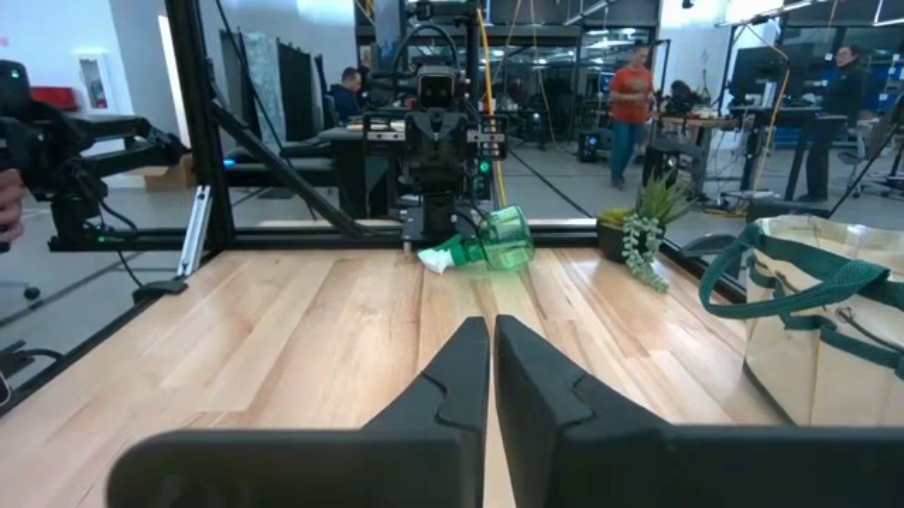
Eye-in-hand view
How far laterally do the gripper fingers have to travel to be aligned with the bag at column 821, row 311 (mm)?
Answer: right 231 millimeters
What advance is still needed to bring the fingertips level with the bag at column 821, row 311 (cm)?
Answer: 16.6 centimeters
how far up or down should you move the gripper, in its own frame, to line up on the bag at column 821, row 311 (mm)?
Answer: down 80 millimeters
